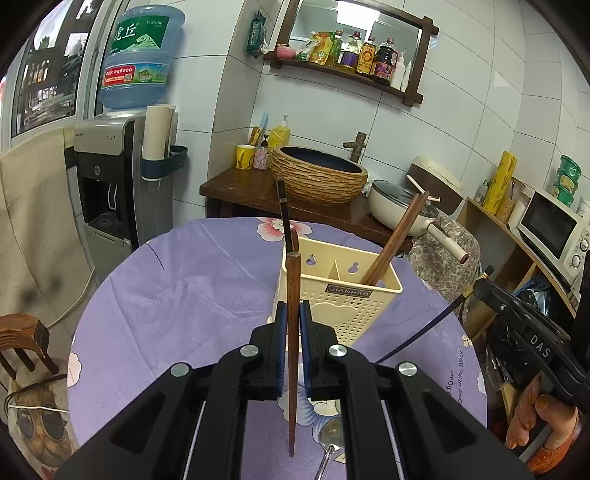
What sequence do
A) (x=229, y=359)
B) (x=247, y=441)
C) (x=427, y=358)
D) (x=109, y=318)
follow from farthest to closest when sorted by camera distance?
1. (x=427, y=358)
2. (x=109, y=318)
3. (x=247, y=441)
4. (x=229, y=359)

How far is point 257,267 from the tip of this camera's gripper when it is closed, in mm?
325

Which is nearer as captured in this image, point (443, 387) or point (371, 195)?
point (443, 387)

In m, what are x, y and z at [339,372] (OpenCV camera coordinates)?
(0.016, 0.042, 0.069)

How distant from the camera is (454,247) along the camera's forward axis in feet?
1.92

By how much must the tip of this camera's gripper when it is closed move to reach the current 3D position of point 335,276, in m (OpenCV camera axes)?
(0.055, 0.001, 0.164)

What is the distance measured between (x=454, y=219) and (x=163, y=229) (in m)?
1.56

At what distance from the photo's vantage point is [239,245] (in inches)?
19.16

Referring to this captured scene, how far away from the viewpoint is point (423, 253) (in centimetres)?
76.0

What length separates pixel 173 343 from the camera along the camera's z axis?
0.27m

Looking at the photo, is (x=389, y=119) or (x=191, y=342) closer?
(x=191, y=342)

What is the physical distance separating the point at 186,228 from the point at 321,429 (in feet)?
1.54

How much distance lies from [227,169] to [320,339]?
3.222 feet

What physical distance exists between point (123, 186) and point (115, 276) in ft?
1.24

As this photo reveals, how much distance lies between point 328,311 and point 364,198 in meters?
0.85

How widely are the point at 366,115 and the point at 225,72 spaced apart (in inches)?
27.04

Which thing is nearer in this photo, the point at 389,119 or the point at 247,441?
the point at 247,441

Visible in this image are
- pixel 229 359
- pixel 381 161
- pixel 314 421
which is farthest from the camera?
pixel 381 161

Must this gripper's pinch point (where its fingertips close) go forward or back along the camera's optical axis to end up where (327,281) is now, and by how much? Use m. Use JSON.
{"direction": "forward", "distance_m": 0.097}

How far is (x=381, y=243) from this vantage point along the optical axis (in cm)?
75.9

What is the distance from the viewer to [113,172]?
19.94 inches

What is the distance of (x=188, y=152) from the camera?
2.433ft

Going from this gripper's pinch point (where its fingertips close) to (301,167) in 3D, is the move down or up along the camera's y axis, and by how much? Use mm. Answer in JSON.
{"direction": "up", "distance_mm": 302}

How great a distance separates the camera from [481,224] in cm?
105.4

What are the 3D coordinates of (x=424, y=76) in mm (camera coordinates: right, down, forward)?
(652, -862, 741)

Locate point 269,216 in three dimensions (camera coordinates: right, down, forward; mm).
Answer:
(-91, -117, 803)

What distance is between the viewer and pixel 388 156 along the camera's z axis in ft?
3.34
